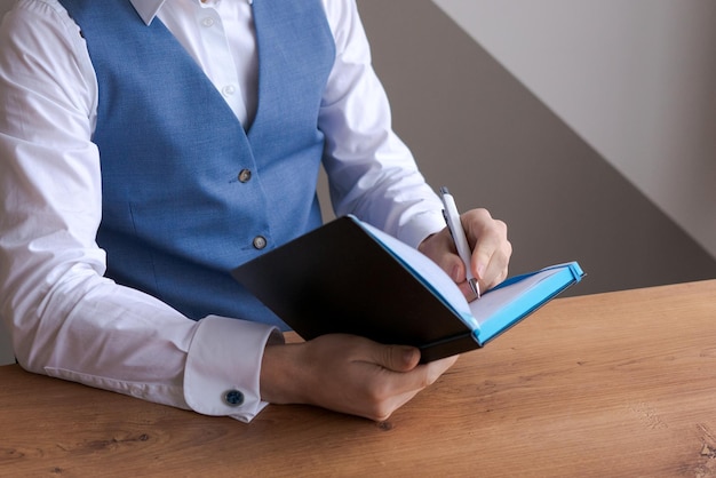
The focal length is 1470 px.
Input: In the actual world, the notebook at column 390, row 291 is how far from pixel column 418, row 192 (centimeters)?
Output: 53.7 centimeters
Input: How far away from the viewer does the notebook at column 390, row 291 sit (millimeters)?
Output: 1292 millimeters
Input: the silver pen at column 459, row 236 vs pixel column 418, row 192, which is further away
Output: pixel column 418, row 192
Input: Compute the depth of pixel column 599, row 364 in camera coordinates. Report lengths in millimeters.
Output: 1462 millimeters
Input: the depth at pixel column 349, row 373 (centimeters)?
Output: 136.9 centimeters
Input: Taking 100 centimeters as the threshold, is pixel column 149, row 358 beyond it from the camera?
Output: yes
